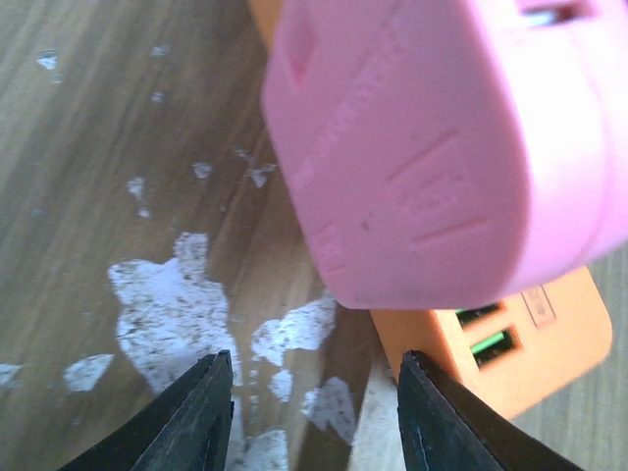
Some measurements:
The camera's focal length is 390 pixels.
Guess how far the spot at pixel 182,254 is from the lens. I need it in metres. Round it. Approximately 0.10 metres
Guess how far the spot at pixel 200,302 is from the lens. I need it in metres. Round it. Approximately 0.10 metres
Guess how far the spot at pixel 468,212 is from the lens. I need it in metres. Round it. Approximately 0.05 metres
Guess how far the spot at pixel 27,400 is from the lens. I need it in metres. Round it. Approximately 0.09 metres
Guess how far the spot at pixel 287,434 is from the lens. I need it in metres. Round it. Approximately 0.10 metres
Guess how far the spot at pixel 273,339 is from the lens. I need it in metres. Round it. Approximately 0.10 metres
